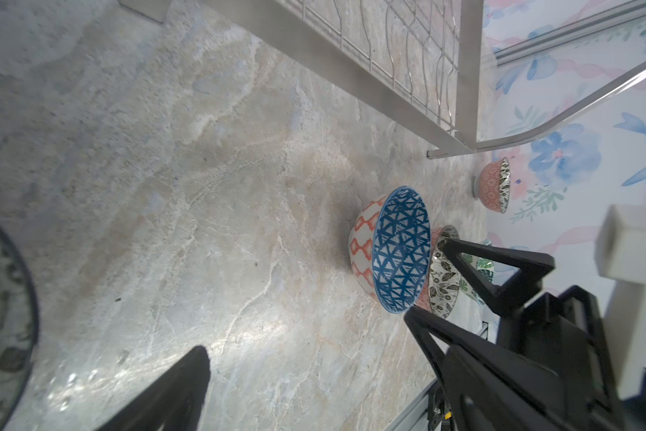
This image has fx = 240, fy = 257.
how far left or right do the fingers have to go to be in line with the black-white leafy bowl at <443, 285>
right 175 mm
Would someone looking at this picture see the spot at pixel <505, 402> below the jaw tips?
yes
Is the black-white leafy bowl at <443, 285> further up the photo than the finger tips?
yes
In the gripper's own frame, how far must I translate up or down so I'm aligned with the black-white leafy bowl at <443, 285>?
down 162 mm
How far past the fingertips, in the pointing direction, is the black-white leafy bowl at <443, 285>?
222 mm
